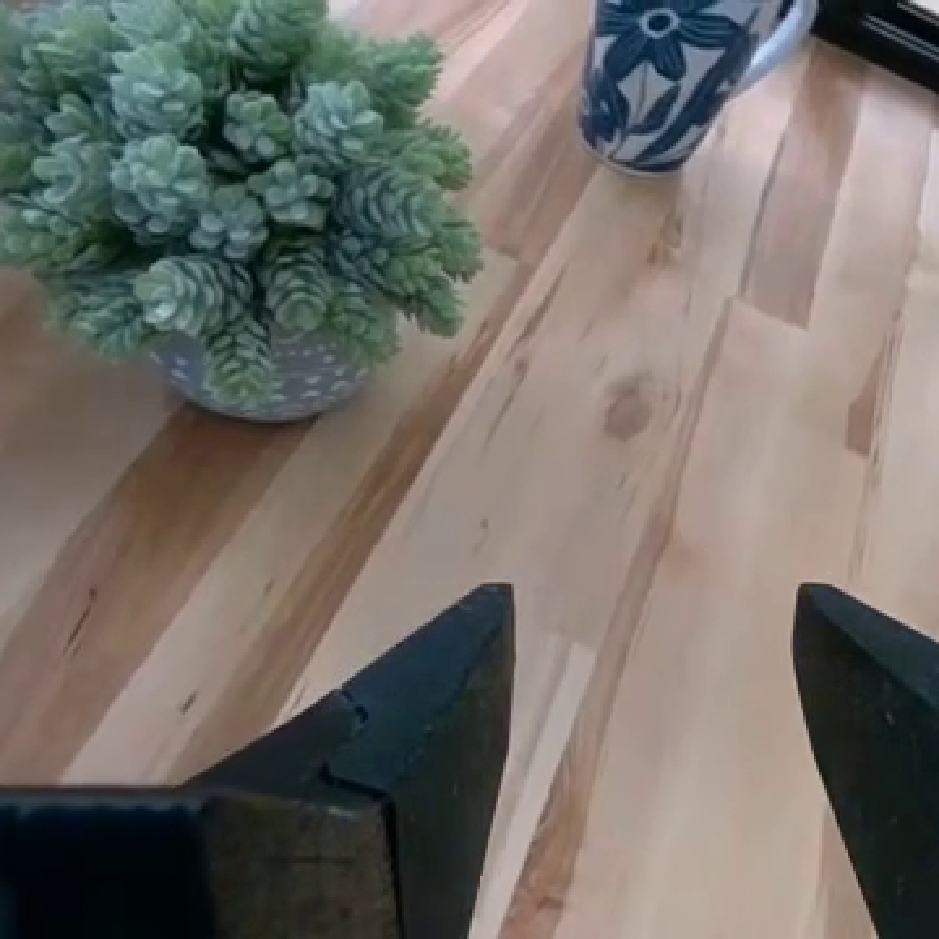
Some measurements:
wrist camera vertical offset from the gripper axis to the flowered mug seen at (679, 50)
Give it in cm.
up: 10.8 cm
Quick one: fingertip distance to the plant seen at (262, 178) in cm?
17.9 cm
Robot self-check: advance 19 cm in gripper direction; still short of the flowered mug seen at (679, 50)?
yes
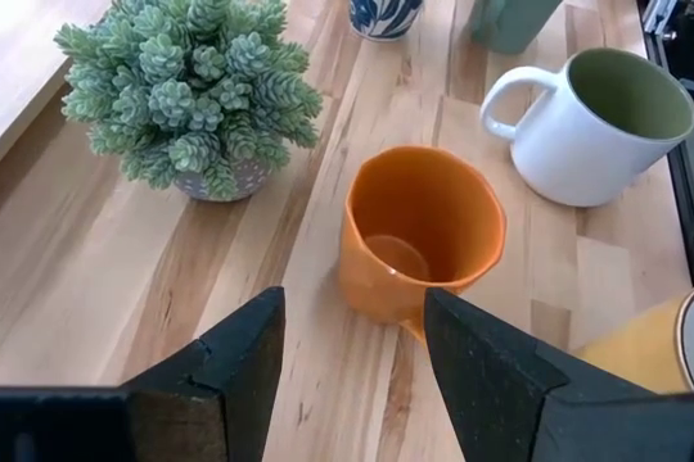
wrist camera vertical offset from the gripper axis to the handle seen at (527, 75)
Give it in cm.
up: 6.2 cm
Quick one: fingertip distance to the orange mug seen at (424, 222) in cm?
19.2 cm
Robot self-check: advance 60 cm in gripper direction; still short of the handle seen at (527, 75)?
no
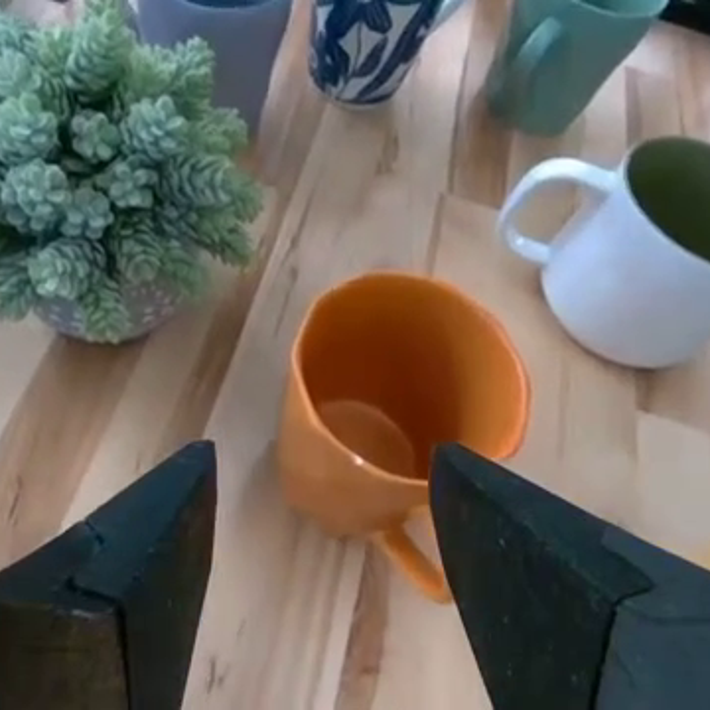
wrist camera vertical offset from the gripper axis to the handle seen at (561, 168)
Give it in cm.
up: 3.7 cm
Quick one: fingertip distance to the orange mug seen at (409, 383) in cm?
19.3 cm
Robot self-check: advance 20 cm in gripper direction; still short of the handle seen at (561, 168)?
yes
